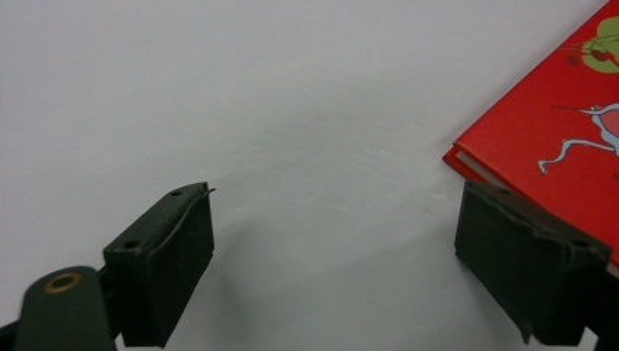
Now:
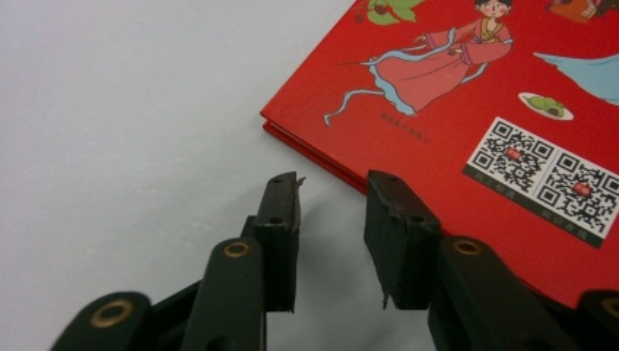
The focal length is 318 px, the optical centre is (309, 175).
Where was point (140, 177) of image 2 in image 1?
[362, 134]
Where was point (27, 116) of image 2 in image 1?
[229, 50]
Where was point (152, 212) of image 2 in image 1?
[378, 173]
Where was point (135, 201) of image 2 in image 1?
[356, 157]
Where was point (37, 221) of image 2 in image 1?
[244, 156]
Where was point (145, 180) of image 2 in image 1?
[367, 138]
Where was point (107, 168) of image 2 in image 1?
[322, 118]
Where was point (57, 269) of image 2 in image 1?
[269, 210]
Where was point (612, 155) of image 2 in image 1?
out of view
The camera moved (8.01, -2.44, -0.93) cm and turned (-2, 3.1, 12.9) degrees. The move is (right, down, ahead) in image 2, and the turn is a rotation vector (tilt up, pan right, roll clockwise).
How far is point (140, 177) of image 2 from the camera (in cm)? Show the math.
In image 1: (362, 134)
Lens distortion: small
Corrected for the turn = (362, 134) rotated by (2, -3.1, -12.9) degrees = (333, 114)
Shift in x = 333 - 140 = 193 px
Pixels from centre = 333 - 309 = 24 px
Depth = (focal length * move right - pixels from centre * move ahead) / shift = (318 * 8.01 - 24 * (-0.93)) / 193 = (2547.18 - (-22.32)) / 193 = 2569.5 / 193 = 13.3 cm
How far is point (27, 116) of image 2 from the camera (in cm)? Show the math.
In image 1: (229, 50)
Lens distortion: small
Corrected for the turn = (229, 50) rotated by (2, -3.1, -12.9) degrees = (181, 59)
Shift in x = 181 - 27 = 154 px
Pixels from centre = 181 - 309 = -128 px
Depth = (focal length * move right - pixels from centre * move ahead) / shift = (318 * 8.01 - (-128) * (-0.93)) / 154 = (2547.18 - 119.04) / 154 = 2428.14 / 154 = 15.8 cm
